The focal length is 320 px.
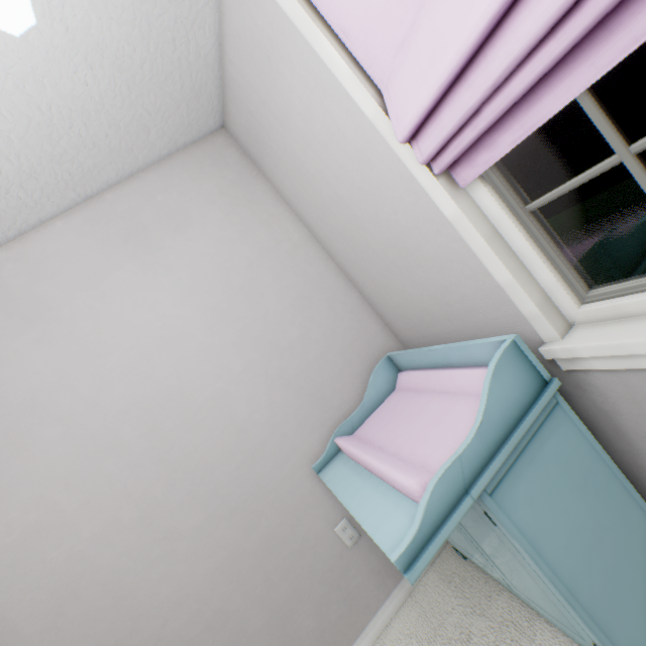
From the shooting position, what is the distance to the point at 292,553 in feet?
5.02

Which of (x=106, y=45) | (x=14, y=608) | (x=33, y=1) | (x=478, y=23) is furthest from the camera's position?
(x=14, y=608)

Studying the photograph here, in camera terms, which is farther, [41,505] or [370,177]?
[41,505]

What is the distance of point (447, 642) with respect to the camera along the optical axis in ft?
4.42

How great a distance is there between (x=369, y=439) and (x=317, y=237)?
3.53 ft

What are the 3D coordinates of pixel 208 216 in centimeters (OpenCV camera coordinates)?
(-59, -55, 167)

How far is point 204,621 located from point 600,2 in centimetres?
223

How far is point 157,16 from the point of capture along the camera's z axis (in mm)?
1074

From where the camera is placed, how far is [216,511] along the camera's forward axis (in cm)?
147

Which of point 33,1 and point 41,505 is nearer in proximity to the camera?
point 33,1

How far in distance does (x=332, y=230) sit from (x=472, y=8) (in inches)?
40.3

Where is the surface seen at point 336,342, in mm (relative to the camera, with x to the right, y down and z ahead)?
(74, 107, 1752)

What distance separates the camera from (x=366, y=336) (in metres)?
1.80

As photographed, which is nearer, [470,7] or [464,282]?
[470,7]

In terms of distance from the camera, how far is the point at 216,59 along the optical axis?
1370mm

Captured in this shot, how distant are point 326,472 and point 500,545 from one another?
2.30 ft

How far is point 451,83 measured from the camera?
75 centimetres

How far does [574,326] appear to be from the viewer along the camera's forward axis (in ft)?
3.34

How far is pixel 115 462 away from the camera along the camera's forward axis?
1400 mm

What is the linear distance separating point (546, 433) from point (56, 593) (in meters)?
1.89

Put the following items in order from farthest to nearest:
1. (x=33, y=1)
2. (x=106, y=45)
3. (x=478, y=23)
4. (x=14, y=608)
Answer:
(x=14, y=608) → (x=106, y=45) → (x=33, y=1) → (x=478, y=23)

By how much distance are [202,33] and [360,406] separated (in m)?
1.70

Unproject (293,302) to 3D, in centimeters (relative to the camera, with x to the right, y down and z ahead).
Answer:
(-16, -11, 172)
